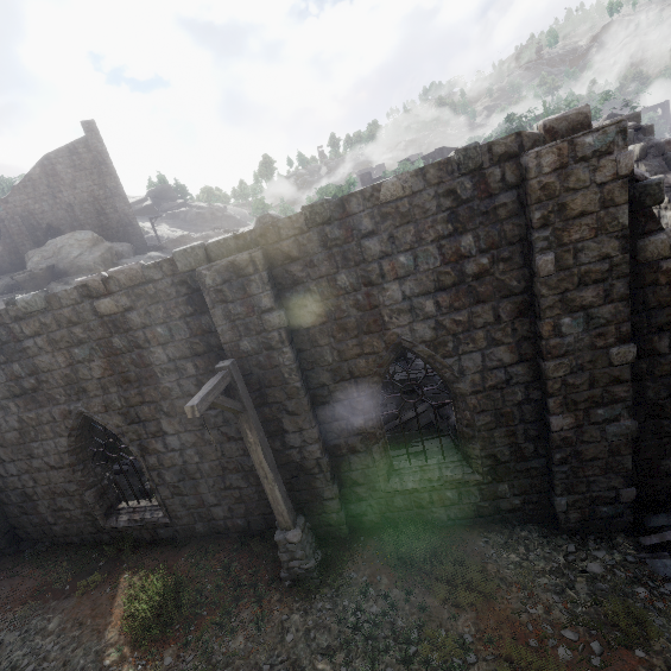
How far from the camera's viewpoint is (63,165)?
36515 millimetres

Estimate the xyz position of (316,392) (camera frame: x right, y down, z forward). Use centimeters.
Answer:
(-39, 117, 768)

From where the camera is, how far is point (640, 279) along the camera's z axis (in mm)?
6203

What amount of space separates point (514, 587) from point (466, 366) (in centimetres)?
398

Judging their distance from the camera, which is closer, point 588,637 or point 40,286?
point 588,637

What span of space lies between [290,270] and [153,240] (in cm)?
6096

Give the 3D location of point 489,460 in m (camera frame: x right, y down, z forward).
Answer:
(3.07, 2.50, 7.54)

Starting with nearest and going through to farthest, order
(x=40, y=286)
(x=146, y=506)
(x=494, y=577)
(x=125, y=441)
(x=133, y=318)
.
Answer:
(x=494, y=577) < (x=133, y=318) < (x=125, y=441) < (x=146, y=506) < (x=40, y=286)

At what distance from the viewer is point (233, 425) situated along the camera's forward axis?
26.9 ft

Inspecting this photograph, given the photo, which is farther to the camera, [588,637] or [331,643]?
[331,643]

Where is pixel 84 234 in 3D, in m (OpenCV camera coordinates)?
(-22.22, -8.88, 33.62)

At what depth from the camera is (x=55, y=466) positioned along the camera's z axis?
9.27 m

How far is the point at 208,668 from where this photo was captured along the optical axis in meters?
6.24

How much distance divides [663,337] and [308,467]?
6772 millimetres

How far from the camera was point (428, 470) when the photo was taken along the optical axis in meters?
8.07

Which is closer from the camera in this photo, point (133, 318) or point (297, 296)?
point (297, 296)

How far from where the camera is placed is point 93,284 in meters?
7.58

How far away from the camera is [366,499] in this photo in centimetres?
832

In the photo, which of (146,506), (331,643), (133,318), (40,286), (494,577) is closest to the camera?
(331,643)

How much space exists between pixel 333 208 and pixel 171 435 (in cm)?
606

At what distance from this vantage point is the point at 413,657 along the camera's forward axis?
575 cm

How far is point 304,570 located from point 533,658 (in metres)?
3.98

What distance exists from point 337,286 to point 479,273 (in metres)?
2.41
